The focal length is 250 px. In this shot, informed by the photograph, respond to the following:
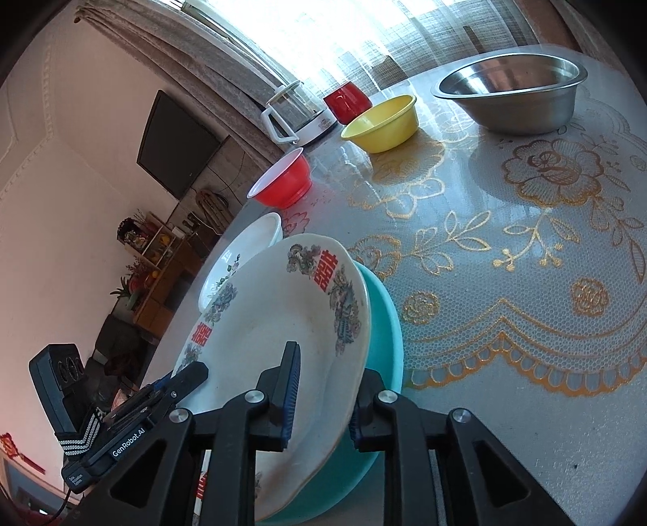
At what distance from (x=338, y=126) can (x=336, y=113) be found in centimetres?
8.9

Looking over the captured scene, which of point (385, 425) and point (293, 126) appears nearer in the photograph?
point (385, 425)

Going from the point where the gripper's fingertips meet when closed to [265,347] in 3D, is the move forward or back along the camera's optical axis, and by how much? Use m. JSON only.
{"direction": "forward", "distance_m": 0.047}

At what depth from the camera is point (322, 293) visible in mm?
141

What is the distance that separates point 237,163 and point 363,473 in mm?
1697

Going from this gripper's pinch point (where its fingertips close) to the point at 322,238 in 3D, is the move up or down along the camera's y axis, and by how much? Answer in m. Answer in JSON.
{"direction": "up", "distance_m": 0.063}

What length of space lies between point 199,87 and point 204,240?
5.057 ft

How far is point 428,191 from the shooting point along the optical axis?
6.88 inches

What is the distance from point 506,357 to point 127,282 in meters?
3.328

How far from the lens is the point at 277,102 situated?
501mm

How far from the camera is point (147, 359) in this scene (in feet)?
7.507

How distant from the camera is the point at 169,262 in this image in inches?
99.25

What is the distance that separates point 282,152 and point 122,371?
281.6 centimetres

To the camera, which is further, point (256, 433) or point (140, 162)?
point (140, 162)

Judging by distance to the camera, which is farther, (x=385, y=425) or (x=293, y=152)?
(x=293, y=152)

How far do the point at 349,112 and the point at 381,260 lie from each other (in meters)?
0.439

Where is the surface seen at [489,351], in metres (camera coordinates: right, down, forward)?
(0.074, 0.030, 0.086)

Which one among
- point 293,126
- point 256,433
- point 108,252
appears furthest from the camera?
point 108,252

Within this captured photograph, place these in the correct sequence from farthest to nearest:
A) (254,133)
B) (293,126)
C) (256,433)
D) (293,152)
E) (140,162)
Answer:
1. (140,162)
2. (254,133)
3. (293,126)
4. (293,152)
5. (256,433)

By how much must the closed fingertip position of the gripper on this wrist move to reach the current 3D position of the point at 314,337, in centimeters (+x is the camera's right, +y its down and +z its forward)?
(-0.3, -0.4, 1.5)

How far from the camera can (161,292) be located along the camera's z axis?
7.959ft

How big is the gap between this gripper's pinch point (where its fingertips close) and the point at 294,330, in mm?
37

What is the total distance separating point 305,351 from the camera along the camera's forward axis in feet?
0.482

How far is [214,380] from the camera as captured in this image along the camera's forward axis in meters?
0.186

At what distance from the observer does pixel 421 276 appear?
5.34 inches

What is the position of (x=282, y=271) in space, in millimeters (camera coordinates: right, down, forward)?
(-27, -8, 181)

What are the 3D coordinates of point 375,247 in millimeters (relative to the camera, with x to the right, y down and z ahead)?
(41, -25, 178)
